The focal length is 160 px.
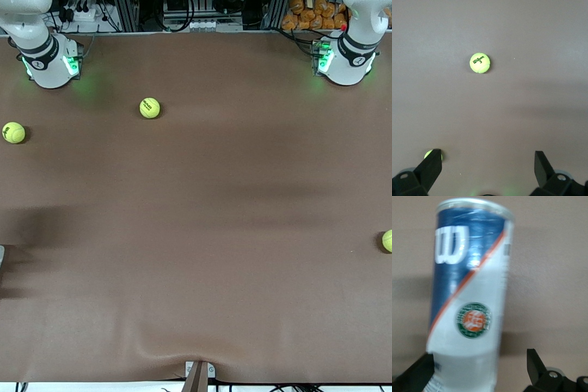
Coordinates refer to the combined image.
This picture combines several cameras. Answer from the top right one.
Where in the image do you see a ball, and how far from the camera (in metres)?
(479, 63), 0.526 metres

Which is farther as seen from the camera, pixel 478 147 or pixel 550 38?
pixel 478 147

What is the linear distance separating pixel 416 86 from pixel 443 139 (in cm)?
23.3

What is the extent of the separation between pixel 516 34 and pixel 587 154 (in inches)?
21.87

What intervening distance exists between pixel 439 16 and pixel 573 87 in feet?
1.802

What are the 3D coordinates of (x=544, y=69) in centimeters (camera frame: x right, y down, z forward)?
(19.9, -10.6, 57.2)

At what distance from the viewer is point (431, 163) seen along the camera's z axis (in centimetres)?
13.3

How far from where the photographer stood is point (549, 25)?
0.542m

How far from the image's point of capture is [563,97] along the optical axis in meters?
0.588

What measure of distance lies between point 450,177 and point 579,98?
62.8cm

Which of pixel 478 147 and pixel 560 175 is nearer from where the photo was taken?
pixel 560 175

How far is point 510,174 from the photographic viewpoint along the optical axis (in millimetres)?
668

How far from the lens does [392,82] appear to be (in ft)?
2.036

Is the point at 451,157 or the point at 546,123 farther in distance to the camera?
the point at 451,157

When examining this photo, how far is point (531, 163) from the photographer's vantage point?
65.1cm

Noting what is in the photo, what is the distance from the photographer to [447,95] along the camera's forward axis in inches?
24.27

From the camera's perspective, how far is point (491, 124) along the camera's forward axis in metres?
0.629

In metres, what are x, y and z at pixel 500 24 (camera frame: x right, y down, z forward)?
(0.038, -0.257, 0.552)
